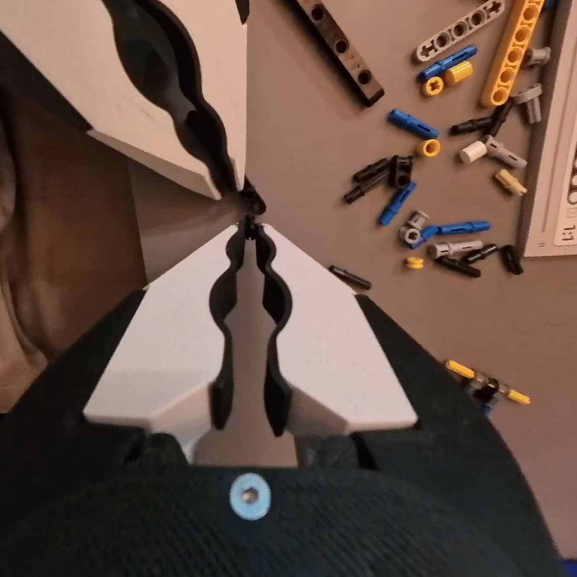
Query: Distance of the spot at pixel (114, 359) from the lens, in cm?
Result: 7.3cm
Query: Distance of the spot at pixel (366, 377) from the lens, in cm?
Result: 7.6cm
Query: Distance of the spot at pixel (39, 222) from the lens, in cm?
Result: 17.8cm
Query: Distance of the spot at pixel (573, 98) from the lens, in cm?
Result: 16.3cm
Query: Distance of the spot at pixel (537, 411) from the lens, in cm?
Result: 23.4cm
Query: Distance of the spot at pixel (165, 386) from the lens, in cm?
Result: 6.9cm
